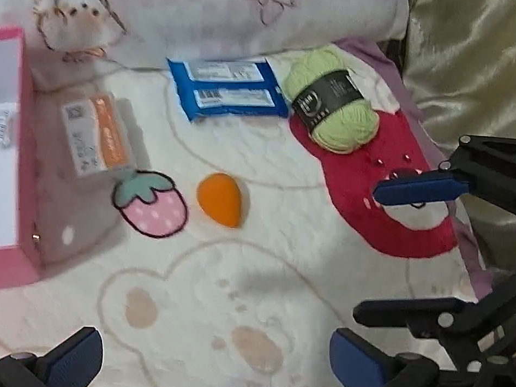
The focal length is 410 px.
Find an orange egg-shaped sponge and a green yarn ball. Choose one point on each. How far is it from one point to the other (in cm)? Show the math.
Orange egg-shaped sponge: pixel (219, 195), depth ≈ 36.6 cm
Green yarn ball: pixel (352, 126), depth ≈ 39.4 cm
Gap in the image plane ≈ 15.9 cm
Depth gap = 39.4 - 36.6 = 2.8 cm
Total distance = √(gap in the image plane² + depth gap²) = √(15.9² + 2.8²) = 16.1 cm
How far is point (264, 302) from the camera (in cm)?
36.7
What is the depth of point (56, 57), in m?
0.365
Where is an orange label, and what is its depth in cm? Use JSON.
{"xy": [113, 151], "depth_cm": 35.9}
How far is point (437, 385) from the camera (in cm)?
8.3
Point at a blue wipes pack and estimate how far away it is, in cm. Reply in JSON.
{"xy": [209, 87], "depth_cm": 41.1}
